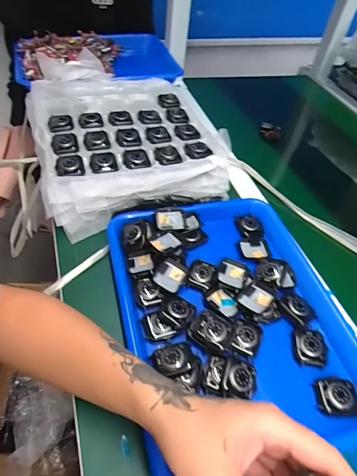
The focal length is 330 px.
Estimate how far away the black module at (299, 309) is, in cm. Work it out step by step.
Edge pixels: (282, 295), (308, 323)
Actual span ≈ 4.8 cm
Apparent span = √((308 - 282)² + (323 - 295)²) = 38 px
Distance = focal length · actual span / apparent span = 330 · 4.8 / 38 = 41.7 cm
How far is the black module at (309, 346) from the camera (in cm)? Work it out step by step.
Edge pixels: (309, 329), (309, 366)
Actual span ≈ 4.3 cm
Apparent span = 366 - 329 = 37 px
Distance = focal length · actual span / apparent span = 330 · 4.3 / 37 = 38.4 cm
